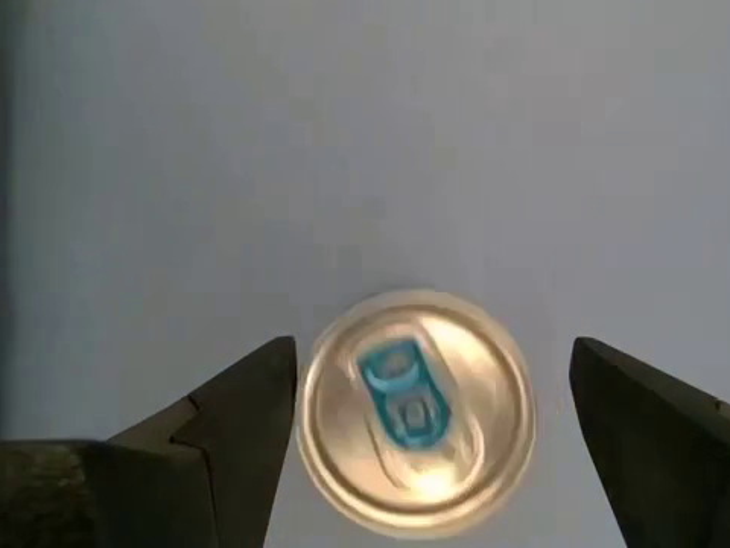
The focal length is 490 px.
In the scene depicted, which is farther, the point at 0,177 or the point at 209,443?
the point at 0,177

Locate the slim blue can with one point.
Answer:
(415, 410)

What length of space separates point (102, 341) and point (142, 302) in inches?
1.09

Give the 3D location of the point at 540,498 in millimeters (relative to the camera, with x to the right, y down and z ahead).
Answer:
(85, 108, 231)

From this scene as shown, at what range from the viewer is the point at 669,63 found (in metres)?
0.229

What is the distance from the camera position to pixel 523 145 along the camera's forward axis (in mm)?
234

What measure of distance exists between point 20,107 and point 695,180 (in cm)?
33.3

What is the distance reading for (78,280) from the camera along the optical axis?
24.9 centimetres

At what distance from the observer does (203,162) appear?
0.245 m

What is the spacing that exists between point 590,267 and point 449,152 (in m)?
0.088

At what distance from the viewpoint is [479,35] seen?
0.236m

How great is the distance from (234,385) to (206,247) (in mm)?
178

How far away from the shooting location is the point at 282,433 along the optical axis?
9.3 cm

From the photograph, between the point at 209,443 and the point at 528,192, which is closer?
the point at 209,443

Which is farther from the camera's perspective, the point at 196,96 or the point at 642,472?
the point at 196,96

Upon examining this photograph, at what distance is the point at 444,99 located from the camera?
0.777 feet

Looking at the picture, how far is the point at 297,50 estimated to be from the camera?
0.796ft

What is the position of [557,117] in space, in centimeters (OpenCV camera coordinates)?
(9.3, -7.6, 23.3)
